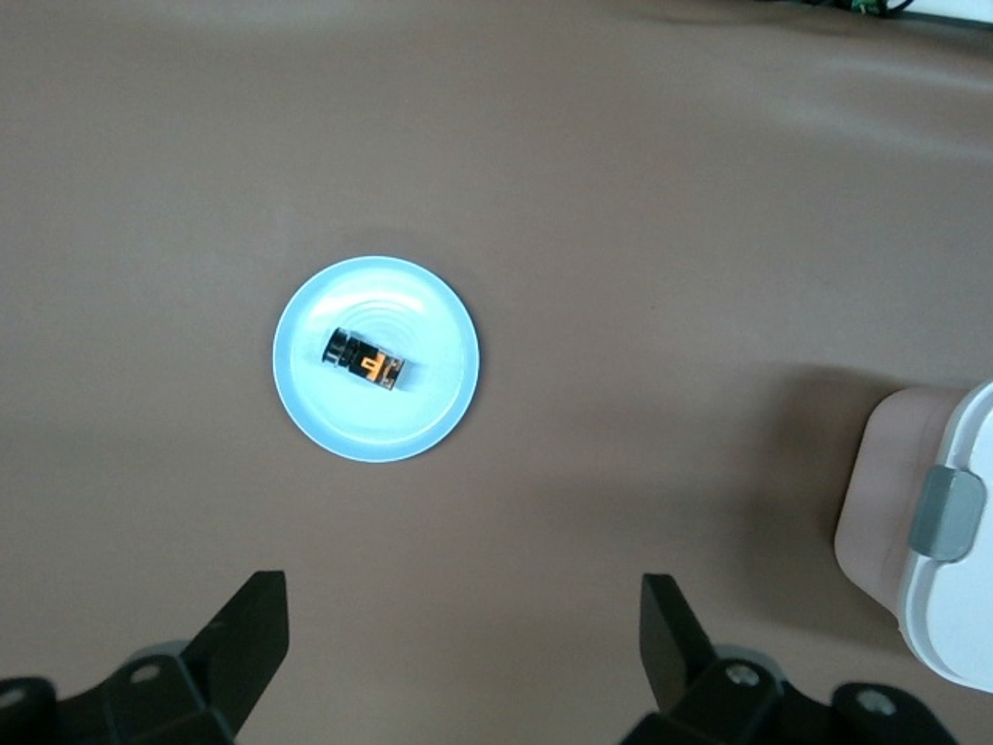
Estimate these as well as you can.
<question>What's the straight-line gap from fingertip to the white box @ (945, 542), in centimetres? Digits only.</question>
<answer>41.5</answer>
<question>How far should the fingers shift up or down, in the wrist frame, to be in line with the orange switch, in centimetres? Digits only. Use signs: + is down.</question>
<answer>-4.4</answer>
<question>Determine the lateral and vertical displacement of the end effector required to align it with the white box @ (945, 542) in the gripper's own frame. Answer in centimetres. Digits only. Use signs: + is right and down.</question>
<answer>[32.3, 7.5]</answer>
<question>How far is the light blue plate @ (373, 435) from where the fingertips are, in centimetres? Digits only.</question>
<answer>41.0</answer>
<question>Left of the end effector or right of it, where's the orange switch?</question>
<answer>left</answer>
